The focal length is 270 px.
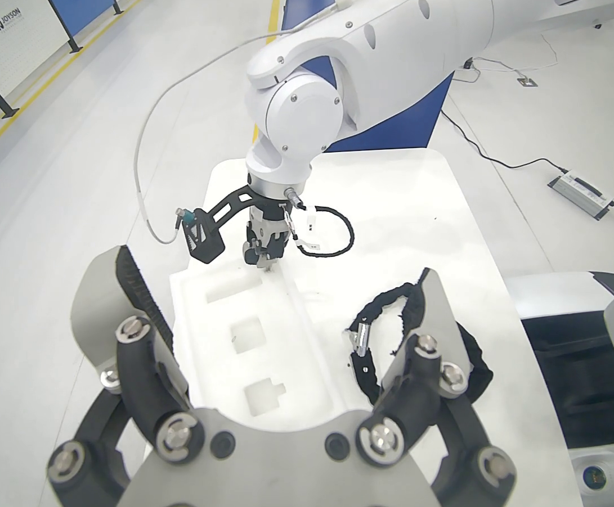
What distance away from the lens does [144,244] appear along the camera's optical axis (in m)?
1.324

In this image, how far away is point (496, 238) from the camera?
1.311 meters

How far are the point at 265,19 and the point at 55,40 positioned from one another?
102.89 inches

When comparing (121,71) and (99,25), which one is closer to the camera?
(121,71)

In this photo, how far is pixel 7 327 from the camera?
3.607 feet

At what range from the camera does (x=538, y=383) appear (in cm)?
40.6

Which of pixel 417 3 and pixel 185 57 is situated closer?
pixel 417 3

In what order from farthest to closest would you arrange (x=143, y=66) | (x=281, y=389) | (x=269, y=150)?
(x=143, y=66) > (x=281, y=389) > (x=269, y=150)

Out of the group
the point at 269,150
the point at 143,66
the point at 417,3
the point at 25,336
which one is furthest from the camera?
the point at 143,66

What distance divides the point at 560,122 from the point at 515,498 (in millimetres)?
2348

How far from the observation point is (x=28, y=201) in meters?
1.550

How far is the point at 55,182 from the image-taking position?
163.3cm

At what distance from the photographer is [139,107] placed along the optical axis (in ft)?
6.779

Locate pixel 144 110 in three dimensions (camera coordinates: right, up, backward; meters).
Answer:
(-1.311, 1.159, -2.035)

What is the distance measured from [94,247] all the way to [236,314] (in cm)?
135.5

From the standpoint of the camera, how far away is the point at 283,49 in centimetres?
22.3

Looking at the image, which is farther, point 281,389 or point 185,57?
point 185,57

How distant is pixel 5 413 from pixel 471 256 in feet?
5.699

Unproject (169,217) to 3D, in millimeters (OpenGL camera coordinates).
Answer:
(-755, 201, -1419)

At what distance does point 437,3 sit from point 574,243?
1583mm

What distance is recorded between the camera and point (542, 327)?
2.452ft

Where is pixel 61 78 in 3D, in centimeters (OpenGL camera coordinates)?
(-270.5, 195.0, -258.6)

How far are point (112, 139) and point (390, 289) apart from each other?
7.471 feet
